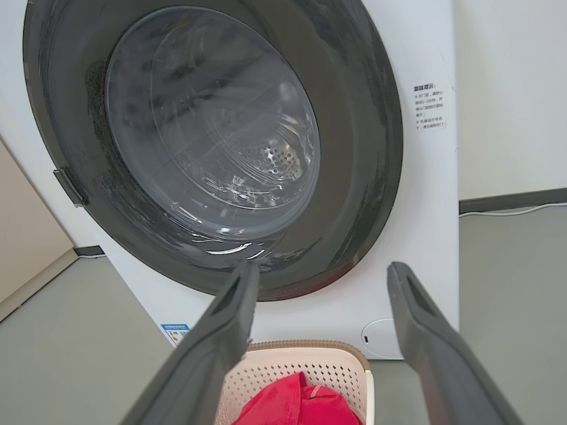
What's the z-distance of the basket at pixel x=306, y=363 from the camera, in inches? Tell me briefly.
Roughly 21.1 in from the viewpoint.
Quick one: depth of point x=494, y=144, in inches? Tell me briefly.
Around 29.1 in.
From where this photo was taken, how far away is point x=343, y=323, in inches? Tell me briefly.
Looks like 21.8 in.
When you look at this picture and think about how far things are from the camera, which would you say is nearer, point x=258, y=86 or point x=397, y=94? Tell me briefly.
point x=397, y=94
what depth is point x=243, y=90 at
Measure in inches. Tell me briefly.
Looks like 16.3 in.
